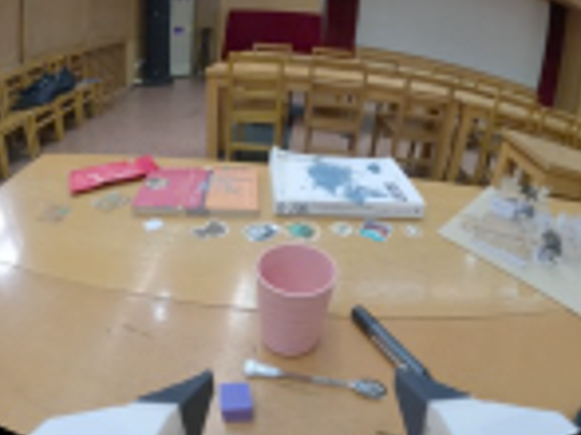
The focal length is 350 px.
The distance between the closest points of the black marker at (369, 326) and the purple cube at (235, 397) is 6in.
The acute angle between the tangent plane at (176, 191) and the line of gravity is 89°.
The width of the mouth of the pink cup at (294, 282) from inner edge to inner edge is 3in.
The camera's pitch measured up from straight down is 59°.
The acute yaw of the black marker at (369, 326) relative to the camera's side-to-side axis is 55°.
